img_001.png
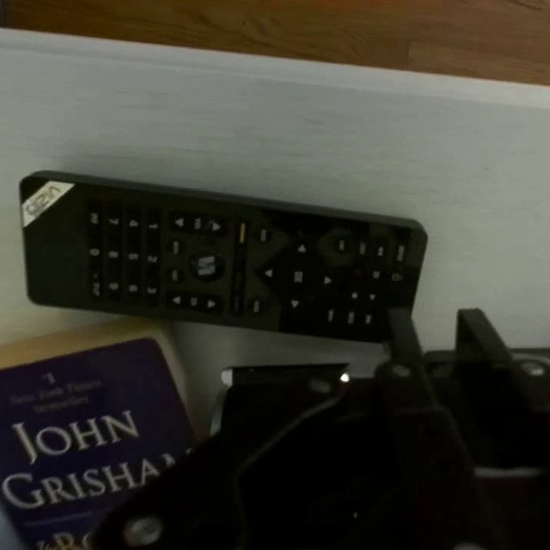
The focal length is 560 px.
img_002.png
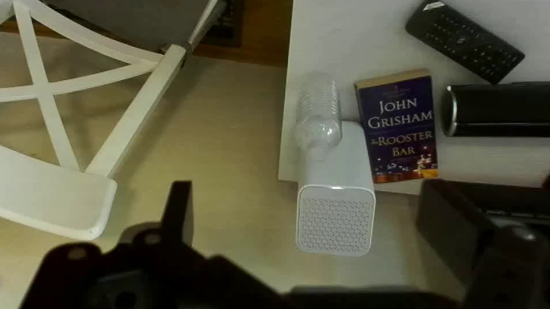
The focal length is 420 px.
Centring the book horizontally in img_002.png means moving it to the left.
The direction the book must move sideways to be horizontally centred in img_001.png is right.
